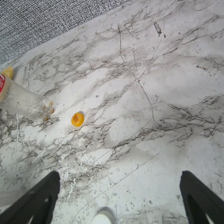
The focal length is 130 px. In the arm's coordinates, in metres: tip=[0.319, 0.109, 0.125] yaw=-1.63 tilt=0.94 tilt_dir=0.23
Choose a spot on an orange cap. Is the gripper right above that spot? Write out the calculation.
Orange cap: at (77, 119)
Spot straight below the gripper: (150, 175)
Gap right in the image ≈ -0.150 m
Gap up in the image ≈ 0.099 m
Image right, in the arm's axes = (cos(yaw), sin(yaw)) = (cos(-1.63), sin(-1.63)) = (-0.059, -0.998)
Image up, in the arm's axes = (-sin(yaw), cos(yaw)) = (0.998, -0.059)
Move = gap right * image right + gap up * image up = -0.150 * (-0.059, -0.998) + 0.099 * (0.998, -0.059) = (0.108, 0.144) m
New position = tip + move = (0.319, 0.109) + (0.108, 0.144) = (0.427, 0.253) m
Length of the move = sqrt(0.108^2 + 0.144^2) = 0.180 m
Lined up (within 0.02 m)? 0.180 >= 0.02, so no
